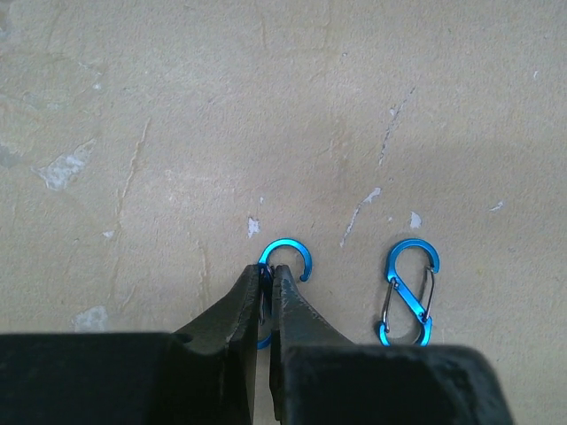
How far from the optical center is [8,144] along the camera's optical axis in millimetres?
150

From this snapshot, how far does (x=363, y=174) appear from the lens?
0.494ft

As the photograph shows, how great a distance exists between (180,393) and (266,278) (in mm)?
102

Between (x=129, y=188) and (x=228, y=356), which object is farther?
(x=129, y=188)

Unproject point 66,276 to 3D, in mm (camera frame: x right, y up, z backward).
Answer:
(-100, -27, -153)

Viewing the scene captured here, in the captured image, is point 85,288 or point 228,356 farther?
point 85,288

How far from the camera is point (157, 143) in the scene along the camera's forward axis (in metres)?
0.150

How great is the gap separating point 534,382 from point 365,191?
11.7cm

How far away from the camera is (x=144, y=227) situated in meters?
0.152

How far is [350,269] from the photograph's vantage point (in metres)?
0.153

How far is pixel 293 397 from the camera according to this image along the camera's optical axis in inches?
1.16

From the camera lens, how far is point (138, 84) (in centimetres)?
14.8

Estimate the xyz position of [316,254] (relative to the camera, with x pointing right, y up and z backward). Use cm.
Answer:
(1.3, -1.7, -15.2)

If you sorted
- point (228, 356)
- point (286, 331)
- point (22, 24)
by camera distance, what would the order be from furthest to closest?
point (22, 24)
point (286, 331)
point (228, 356)

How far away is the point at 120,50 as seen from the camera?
0.484ft

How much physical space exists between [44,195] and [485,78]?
200mm

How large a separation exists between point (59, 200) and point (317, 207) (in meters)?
0.114

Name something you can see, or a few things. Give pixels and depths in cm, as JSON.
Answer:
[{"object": "blue clip", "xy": [285, 254], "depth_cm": 15.2}]
